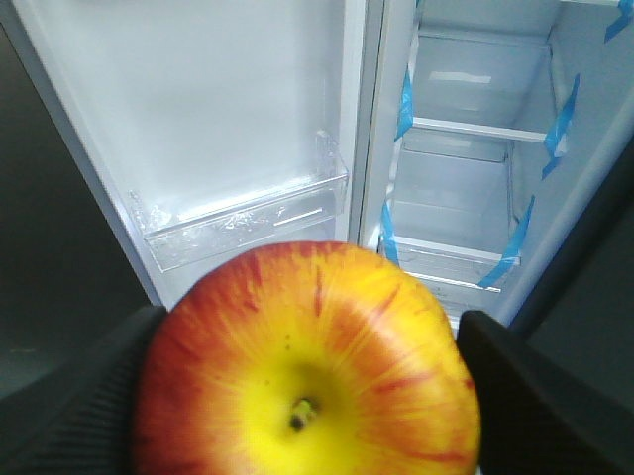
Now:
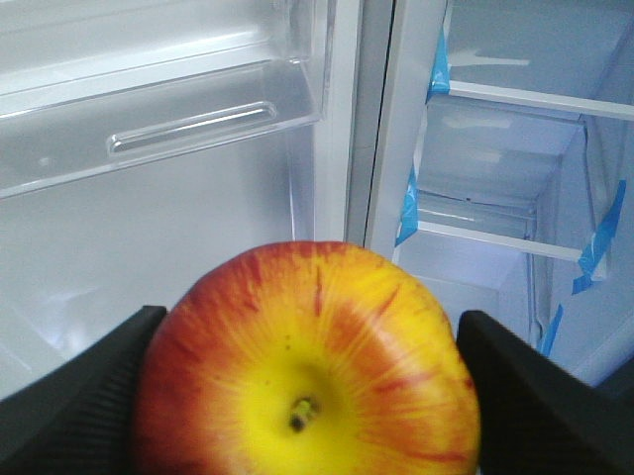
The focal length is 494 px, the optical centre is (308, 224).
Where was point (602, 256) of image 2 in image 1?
[562, 136]
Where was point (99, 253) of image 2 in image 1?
[191, 73]
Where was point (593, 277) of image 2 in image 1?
[556, 153]
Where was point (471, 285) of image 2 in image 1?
[459, 207]
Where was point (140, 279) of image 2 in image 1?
[214, 105]
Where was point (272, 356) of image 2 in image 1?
moved
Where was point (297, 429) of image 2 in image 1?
moved
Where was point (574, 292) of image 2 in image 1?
[543, 178]
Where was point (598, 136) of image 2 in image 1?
[560, 49]
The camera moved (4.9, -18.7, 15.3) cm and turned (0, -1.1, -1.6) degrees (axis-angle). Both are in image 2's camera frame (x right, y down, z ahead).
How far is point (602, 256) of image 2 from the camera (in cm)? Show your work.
Same point in image 1: (562, 136)
Lens distortion: small
Corrected for the turn = (562, 136) rotated by (0, 1.1, 1.6) degrees = (577, 142)
Shift in y = 142 − 256 = -114 px
Pixels from centre = 142 − 224 = -82 px
Depth = (focal length × move down − pixels from centre × move ahead) ÷ shift = (494 × (-18.7) − (-82) × 15.3) ÷ (-114) = (-9237.8 − (-1254.6)) ÷ (-114) = -7983.2 ÷ (-114) = 70.0 cm
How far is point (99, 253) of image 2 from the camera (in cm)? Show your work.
Same point in image 1: (191, 73)
Lens distortion: small
Corrected for the turn = (191, 73) rotated by (0, 1.1, 1.6) degrees = (205, 71)
Shift in y = 71 − 253 = -182 px
Pixels from centre = 71 − 224 = -153 px
Depth = (focal length × move down − pixels from centre × move ahead) ÷ shift = (494 × (-18.7) − (-153) × 15.3) ÷ (-182) = (-9237.8 − (-2340.9)) ÷ (-182) = -6896.9 ÷ (-182) = 37.9 cm
